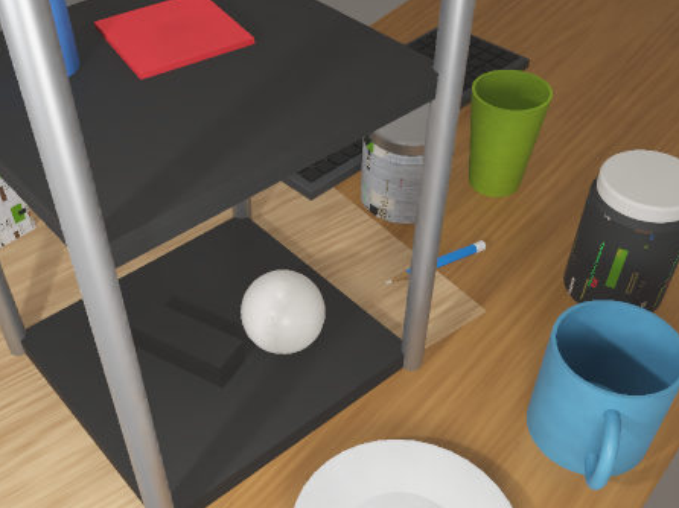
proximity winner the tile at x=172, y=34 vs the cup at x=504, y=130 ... the tile
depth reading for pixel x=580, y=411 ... 55.8 centimetres
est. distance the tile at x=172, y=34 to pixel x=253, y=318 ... 21.8 centimetres
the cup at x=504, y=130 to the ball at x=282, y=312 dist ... 29.6 centimetres
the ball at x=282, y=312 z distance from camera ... 60.6 centimetres
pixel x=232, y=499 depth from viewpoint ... 57.3 centimetres
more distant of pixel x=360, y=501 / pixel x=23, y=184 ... pixel x=360, y=501
